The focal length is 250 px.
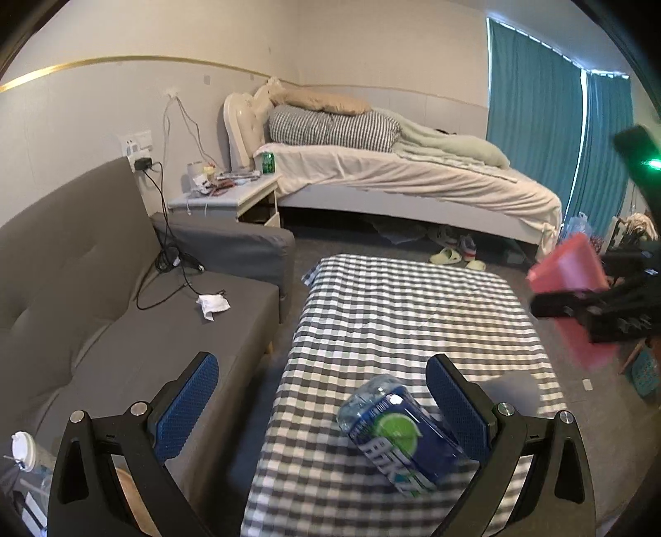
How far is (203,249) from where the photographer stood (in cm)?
77.7

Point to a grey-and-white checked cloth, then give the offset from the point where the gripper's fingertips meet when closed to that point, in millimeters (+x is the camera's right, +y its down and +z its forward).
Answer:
[409,306], offset (139, 2, 251)

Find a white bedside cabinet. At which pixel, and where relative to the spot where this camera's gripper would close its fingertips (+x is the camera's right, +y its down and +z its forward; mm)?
(231, 198), offset (-353, -368, 799)

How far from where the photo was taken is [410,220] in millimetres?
1716

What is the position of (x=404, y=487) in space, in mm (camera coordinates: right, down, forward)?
(67, 163, 146)

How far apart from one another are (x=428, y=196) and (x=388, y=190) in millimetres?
223

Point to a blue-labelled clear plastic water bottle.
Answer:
(399, 434)

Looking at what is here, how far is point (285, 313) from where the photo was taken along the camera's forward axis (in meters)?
0.862

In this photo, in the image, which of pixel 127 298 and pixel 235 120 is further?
pixel 235 120

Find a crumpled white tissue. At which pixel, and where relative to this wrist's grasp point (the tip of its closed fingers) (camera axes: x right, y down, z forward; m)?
(213, 306), offset (-0.282, 0.027, 0.494)

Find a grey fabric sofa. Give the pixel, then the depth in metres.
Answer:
[124, 322], 0.589 metres

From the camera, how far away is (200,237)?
756mm

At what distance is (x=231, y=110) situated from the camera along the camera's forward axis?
3.653 ft

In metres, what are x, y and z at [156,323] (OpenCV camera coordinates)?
(-0.461, 0.114, 0.599)

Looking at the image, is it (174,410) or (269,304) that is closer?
(174,410)

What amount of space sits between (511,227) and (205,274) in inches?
62.77

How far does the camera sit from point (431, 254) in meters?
1.509

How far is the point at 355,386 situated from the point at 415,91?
9.360 ft

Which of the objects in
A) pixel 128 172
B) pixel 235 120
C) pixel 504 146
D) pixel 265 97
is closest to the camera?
pixel 128 172

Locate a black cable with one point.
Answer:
(165,256)

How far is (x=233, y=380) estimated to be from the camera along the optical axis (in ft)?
1.700

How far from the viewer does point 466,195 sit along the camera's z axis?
1183 mm

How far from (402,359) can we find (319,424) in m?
0.133
